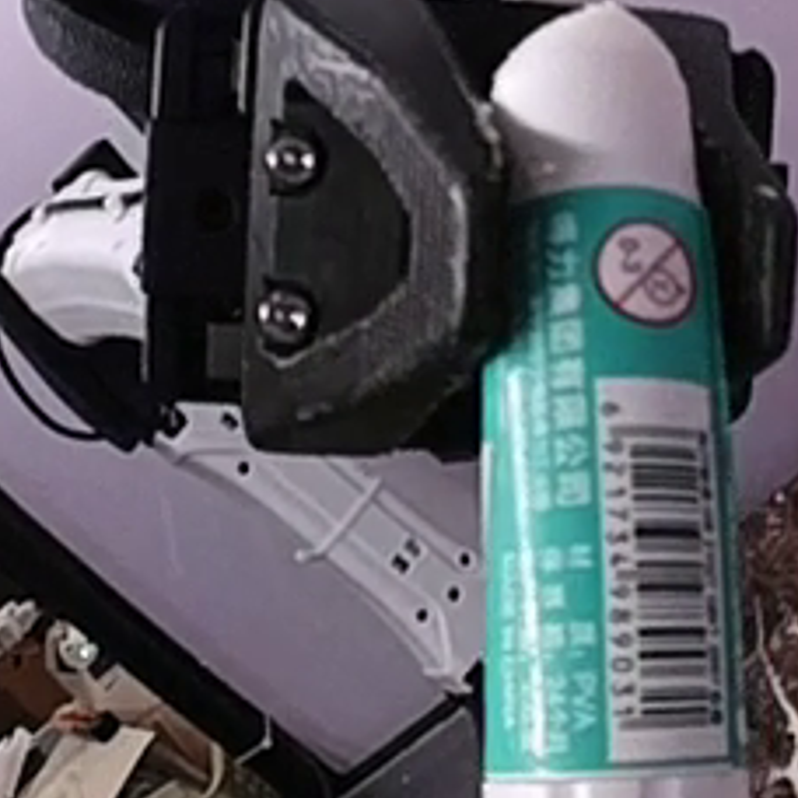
To slide the small white cap near (x=593, y=99) to the horizontal centre of the photo, which way should it move, left or right?
(a) right
(b) left
(b) left
Is the small white cap near (x=593, y=99) closer to the image's right edge than to its left edge?
(a) no
(b) yes
(b) yes
